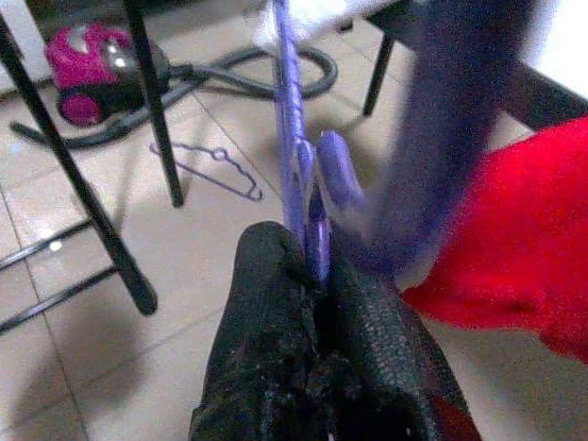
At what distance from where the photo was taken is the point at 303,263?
0.077 meters

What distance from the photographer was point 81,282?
816 mm

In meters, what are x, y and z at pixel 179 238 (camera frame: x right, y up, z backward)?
(-0.242, -0.039, -0.895)

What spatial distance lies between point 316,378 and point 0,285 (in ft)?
3.129

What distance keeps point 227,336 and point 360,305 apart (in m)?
0.021

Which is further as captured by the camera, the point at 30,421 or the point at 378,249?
the point at 30,421

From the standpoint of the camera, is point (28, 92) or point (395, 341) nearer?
point (395, 341)

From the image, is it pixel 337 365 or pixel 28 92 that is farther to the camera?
pixel 28 92

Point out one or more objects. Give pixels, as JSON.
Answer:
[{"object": "spare purple hanger", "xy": [206, 168]}]

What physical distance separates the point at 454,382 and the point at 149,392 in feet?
2.518

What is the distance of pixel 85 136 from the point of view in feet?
3.343

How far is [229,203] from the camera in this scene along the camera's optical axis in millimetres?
948

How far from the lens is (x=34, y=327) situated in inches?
30.61

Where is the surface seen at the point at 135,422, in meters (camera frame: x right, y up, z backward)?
(-0.263, -0.336, -0.699)

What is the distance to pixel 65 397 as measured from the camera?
2.346 ft

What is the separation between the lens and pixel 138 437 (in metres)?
0.688

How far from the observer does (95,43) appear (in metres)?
0.955

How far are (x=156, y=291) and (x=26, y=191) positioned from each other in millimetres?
407
